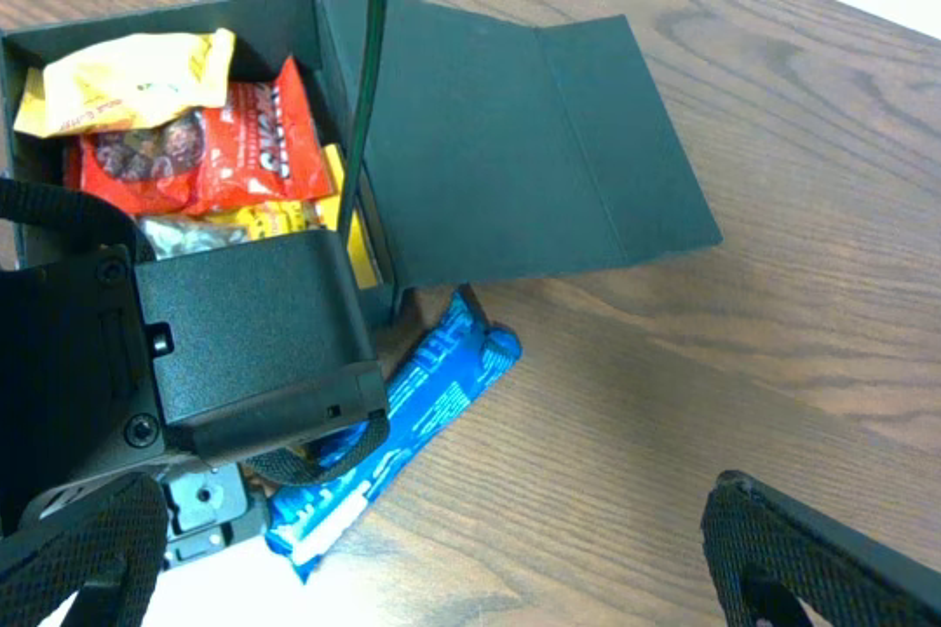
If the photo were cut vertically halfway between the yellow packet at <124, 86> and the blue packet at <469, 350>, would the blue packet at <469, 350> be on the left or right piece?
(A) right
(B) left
(A)

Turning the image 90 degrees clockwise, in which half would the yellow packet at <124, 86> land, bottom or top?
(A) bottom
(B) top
(B)

